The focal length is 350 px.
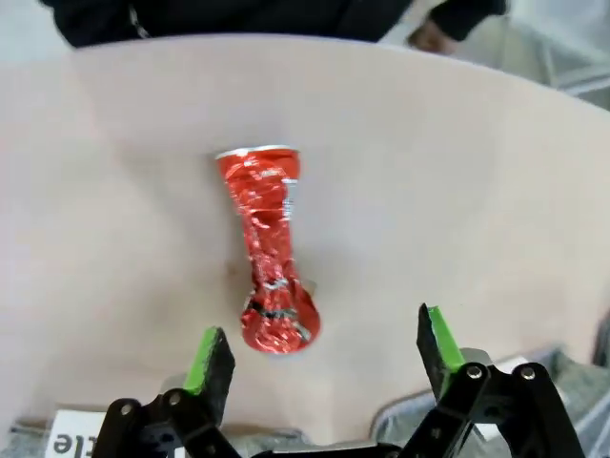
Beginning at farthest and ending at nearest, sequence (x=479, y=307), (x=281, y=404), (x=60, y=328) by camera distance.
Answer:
(x=479, y=307) → (x=281, y=404) → (x=60, y=328)

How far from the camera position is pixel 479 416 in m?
0.090

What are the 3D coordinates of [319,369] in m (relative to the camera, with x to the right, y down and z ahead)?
(0.011, 0.105, 0.254)

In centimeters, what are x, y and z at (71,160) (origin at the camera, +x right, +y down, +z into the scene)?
(-16.3, -5.1, 20.0)

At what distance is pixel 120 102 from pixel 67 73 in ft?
0.182

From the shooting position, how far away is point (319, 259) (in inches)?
9.84

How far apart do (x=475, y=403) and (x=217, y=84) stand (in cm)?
23.8

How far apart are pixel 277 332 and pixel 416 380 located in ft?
0.521

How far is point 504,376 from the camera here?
0.094 m

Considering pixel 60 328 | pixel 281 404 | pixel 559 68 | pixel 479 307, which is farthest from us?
pixel 559 68

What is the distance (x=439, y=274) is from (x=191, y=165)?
0.215 m

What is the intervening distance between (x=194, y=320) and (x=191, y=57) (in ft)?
0.616

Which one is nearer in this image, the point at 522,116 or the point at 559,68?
the point at 522,116

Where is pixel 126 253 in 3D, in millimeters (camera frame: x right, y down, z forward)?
(-122, 13, 214)

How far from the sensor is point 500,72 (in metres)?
0.296

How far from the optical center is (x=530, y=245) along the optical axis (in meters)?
0.311

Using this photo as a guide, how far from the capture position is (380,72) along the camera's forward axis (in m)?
0.259

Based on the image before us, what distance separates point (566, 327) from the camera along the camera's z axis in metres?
0.342

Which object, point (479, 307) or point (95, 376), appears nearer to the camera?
point (95, 376)

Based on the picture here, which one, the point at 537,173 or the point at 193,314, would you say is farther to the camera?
the point at 537,173

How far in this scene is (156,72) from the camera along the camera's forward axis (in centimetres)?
21.3

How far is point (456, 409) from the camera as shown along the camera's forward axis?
0.079 m
